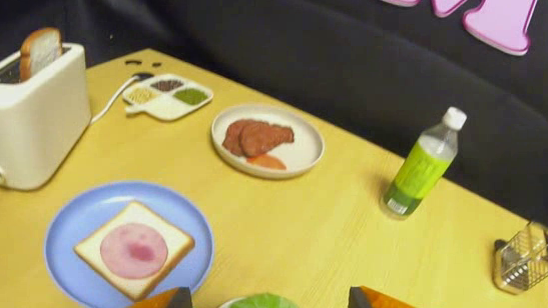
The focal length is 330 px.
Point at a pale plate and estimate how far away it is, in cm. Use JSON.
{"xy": [304, 162], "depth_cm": 54.6}
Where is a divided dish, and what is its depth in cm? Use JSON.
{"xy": [169, 95], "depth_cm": 62.0}
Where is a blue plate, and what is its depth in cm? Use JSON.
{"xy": [69, 260], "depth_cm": 29.7}
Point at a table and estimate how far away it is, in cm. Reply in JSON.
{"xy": [312, 240], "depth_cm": 42.4}
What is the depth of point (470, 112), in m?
0.584
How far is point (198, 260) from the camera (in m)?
0.347
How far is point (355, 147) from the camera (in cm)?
63.1
